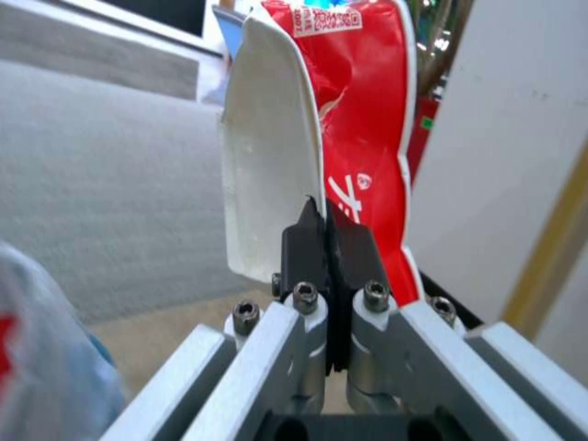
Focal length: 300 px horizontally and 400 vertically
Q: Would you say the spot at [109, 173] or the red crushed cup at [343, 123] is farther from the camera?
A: The spot at [109, 173].
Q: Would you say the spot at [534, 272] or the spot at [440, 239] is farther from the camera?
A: The spot at [440, 239].
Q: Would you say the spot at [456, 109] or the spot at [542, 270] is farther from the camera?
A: The spot at [456, 109].
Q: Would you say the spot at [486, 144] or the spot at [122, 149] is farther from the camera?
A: The spot at [122, 149].
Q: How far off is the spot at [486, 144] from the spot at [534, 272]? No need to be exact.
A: 71 cm.
